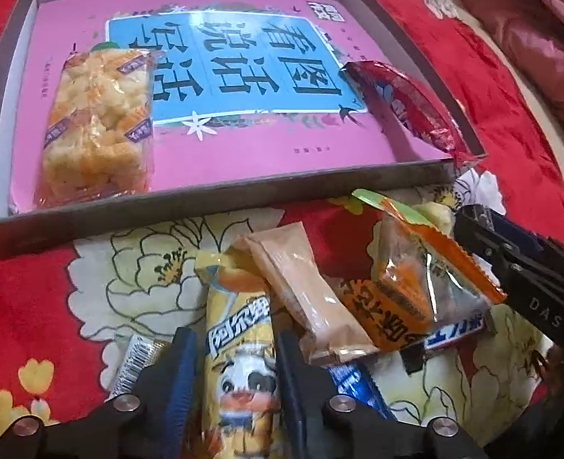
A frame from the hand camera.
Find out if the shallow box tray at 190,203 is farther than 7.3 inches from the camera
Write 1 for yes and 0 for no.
0
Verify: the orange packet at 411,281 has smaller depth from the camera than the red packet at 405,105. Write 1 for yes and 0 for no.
1
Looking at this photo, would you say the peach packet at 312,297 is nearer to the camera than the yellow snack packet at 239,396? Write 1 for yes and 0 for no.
0
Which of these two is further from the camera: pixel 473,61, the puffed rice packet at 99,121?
pixel 473,61
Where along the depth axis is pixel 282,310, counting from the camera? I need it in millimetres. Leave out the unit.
131
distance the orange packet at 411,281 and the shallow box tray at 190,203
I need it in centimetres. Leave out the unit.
9.5
